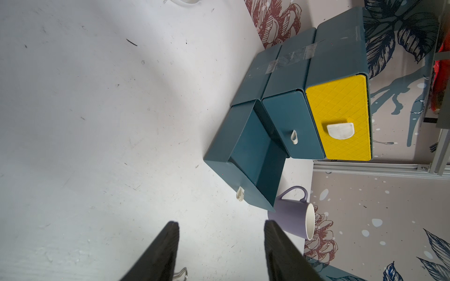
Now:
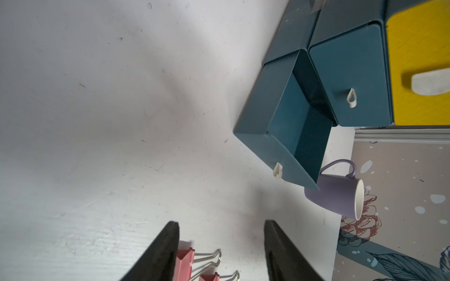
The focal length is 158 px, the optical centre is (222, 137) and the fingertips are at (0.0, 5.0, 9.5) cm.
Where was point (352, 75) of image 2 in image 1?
[292, 121]
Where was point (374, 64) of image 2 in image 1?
[304, 115]
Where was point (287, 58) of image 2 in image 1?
[247, 104]
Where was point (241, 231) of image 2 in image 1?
[207, 250]
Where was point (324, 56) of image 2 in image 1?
[272, 106]
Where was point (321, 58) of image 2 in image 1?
[270, 108]
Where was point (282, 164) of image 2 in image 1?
[244, 188]
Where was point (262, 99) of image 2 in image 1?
[227, 133]
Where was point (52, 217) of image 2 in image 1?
[38, 227]
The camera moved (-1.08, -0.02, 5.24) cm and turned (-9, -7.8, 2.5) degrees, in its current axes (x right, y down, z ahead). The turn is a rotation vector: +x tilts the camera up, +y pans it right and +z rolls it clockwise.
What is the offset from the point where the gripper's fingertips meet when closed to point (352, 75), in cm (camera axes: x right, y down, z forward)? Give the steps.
In image 1: (292, 121)
Lens distortion: small
With the camera's turn undone = (292, 121) rotated by (9, 7.8, -2.5) degrees = (321, 89)
Parallax in x = 321 - 352 = -31 px
Pixels from centre = 321 - 222 = 99 px
Depth = (focal length · move right - pixels from centre · move ahead) / parallax = (158 · (-1.08) - 99 · 5.24) / (-31) = (-170.64 - 518.76) / (-31) = -689.4 / (-31) = 22.2 cm
Right of the camera ≈ 18.3 cm
Down from the camera ≈ -8.2 cm
Offset = (right, down, depth) - fingertips = (18.3, -8.2, 22.2) - (0.0, 5.0, 9.5) = (18.3, -13.2, 12.7) cm
Between the fingers? no
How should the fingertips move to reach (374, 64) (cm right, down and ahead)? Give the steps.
In image 1: (304, 115)
Lens distortion: small
With the camera's turn undone = (304, 115) rotated by (9, 7.8, -2.5) degrees = (336, 81)
Parallax in x = 336 - 374 = -38 px
Pixels from centre = 336 - 222 = 114 px
Depth = (focal length · move right - pixels from centre · move ahead) / parallax = (158 · (-1.08) - 114 · 5.24) / (-38) = (-170.64 - 597.36) / (-38) = -768 / (-38) = 20.2 cm
Right of the camera ≈ 19.5 cm
Down from the camera ≈ -8.7 cm
Offset = (right, down, depth) - fingertips = (19.5, -8.7, 20.2) - (0.0, 5.0, 9.5) = (19.5, -13.7, 10.7) cm
Between the fingers? no
